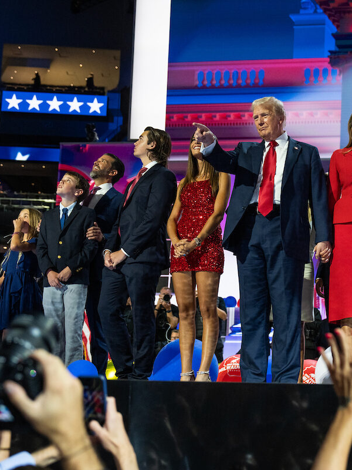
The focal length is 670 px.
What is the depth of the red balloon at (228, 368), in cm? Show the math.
Opposite edges: (237, 353), (236, 382)
Real size: about 19.4 cm
Size in pixels = sqrt((237 - 236)^2 + (382 - 353)^2) = 29 px
Distance from the camera = focal length * real size / size in pixels = 670 * 19.4 / 29 = 448.2 cm
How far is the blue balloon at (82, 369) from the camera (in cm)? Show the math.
Opposite edges: (67, 368), (96, 368)
Real size: about 15.3 cm
Size in pixels = 96 - 67 = 29 px
Distance from the camera = focal length * real size / size in pixels = 670 * 15.3 / 29 = 353.5 cm
